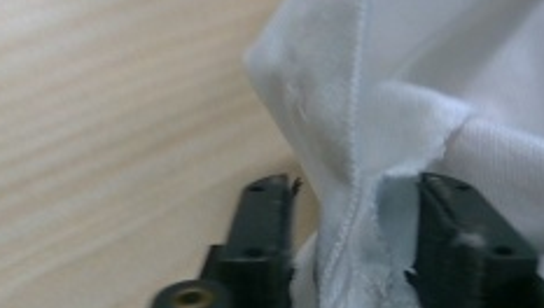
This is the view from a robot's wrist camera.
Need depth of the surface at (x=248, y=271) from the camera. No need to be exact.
0.08 meters

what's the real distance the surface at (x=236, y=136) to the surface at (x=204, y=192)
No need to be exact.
0.02 meters

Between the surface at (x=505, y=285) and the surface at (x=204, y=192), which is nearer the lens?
the surface at (x=505, y=285)

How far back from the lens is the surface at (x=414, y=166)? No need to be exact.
0.12 meters

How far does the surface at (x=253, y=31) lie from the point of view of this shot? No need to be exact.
0.19 meters

